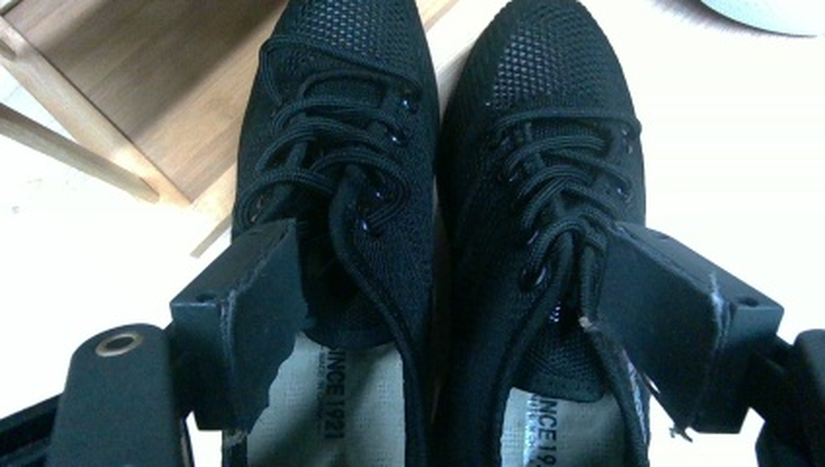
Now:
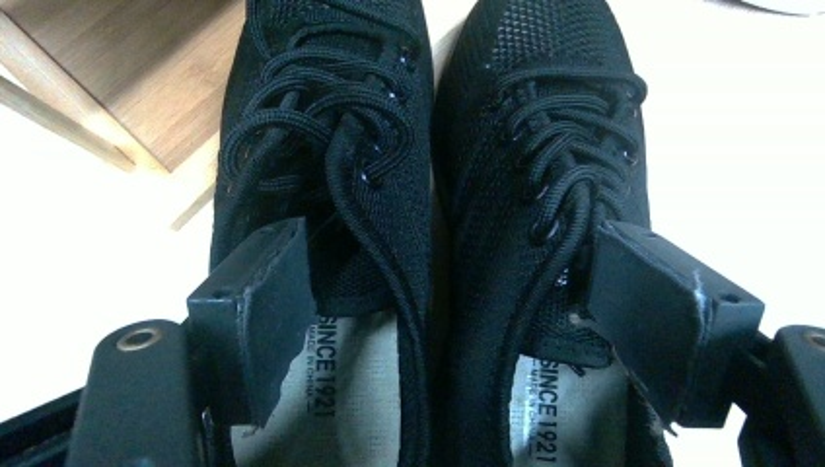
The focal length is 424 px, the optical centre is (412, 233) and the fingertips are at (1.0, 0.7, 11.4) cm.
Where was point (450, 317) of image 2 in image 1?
[451, 347]
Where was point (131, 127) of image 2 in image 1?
[155, 160]
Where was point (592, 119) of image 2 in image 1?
[586, 159]
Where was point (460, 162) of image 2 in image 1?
[461, 196]
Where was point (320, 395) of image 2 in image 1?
[329, 418]
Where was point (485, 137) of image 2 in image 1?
[484, 174]
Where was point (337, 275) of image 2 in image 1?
[343, 312]
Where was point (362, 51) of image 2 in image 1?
[367, 96]
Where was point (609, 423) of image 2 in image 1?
[608, 447]
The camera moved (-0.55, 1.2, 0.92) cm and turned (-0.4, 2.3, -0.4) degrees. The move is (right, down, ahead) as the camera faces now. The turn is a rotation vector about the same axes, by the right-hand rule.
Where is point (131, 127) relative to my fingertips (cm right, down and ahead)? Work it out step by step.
Match in image 1: (155, 160)
Lens distortion: small
Without the rotation = (155, 160) rotated by (0.4, -2.3, 0.4) degrees = (131, 153)
Shift in y = 153 - 127 = 26 px
Pixels from centre = 153 - 233 = -80 px
Depth = (focal length × move down - pixels from centre × move ahead) / shift = (424 × 1.2 - (-80) × 0.92) / 26 = (508.8 - (-73.6)) / 26 = 582.4 / 26 = 22.4 cm
Right of the camera ≈ -15.0 cm
Down from the camera ≈ -5.7 cm
From the fingertips = (right, down, depth) - fingertips = (-15.0, -5.7, 22.4) - (1.0, 0.7, 11.4) = (-16.0, -6.4, 11.0) cm
Would the fingertips close on that exact spot? no
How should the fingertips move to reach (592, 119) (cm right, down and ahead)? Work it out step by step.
Match in image 1: (586, 159)
Lens distortion: small
Without the rotation = (586, 159) rotated by (0.4, -2.3, 0.4) degrees = (567, 158)
Shift in y = 158 - 119 = 39 px
Pixels from centre = 158 - 233 = -75 px
Depth = (focal length × move down - pixels from centre × move ahead) / shift = (424 × 1.2 - (-75) × 0.92) / 39 = (508.8 - (-69)) / 39 = 577.8 / 39 = 14.8 cm
Right of the camera = (x - centre x) × depth / focal length = (592 - 412) × 14.8 / 424 = 6.3 cm
Down from the camera = (y - centre y) × depth / focal length = (119 - 233) × 14.8 / 424 = -4.0 cm
From the fingertips = (right, down, depth) - fingertips = (6.3, -4.0, 14.8) - (1.0, 0.7, 11.4) = (5.3, -4.7, 3.4) cm
Would the fingertips close on that exact spot? no
